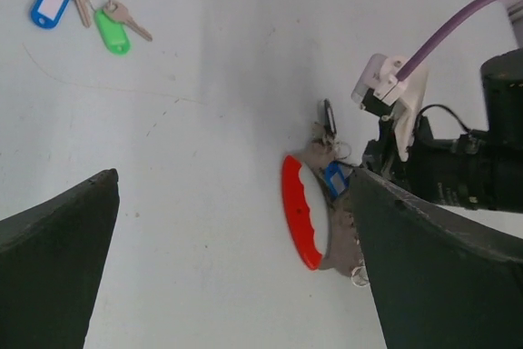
Question: To put the small green tag located at column 111, row 28 dead centre, is aiming the camera a bit more to the right the correct fix?
Answer: no

Question: If the gripper shifted slightly left, as seen from its camera, would its distance to the blue tag located at column 52, row 3 become smaller or larger?
Answer: smaller

